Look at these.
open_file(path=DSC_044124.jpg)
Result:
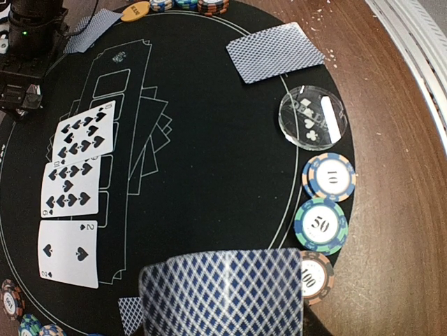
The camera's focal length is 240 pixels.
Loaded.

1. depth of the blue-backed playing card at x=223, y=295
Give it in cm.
6 centimeters
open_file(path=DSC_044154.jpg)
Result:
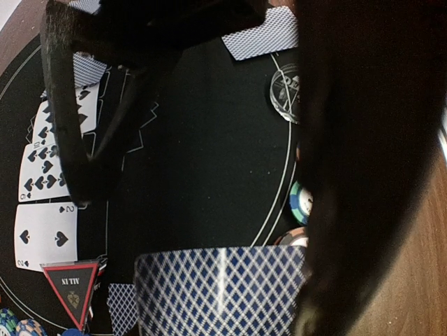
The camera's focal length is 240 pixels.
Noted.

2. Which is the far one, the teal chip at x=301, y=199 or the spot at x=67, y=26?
The teal chip at x=301, y=199
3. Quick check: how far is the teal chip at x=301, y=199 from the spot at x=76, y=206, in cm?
18 centimeters
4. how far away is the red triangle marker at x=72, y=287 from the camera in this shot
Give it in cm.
14 centimeters
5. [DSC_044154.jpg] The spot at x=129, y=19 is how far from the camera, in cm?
8 centimeters
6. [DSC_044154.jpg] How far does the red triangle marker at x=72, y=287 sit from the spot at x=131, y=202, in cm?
8 centimeters
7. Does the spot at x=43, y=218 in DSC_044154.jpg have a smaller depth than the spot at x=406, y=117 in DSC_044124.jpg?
Yes
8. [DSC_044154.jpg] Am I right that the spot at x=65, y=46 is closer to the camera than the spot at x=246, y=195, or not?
Yes
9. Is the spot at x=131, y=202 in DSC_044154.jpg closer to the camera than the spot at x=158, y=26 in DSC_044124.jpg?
Yes
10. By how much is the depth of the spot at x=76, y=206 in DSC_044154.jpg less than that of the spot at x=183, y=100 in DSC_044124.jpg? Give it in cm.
5 centimeters
